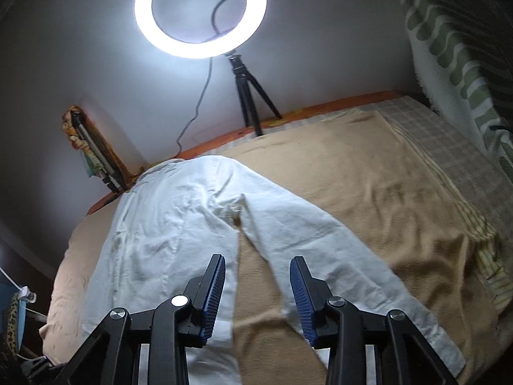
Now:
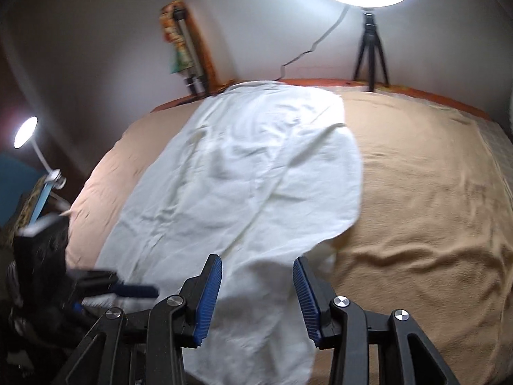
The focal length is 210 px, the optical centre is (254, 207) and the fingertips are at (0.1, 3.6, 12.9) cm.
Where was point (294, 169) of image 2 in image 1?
[190, 257]
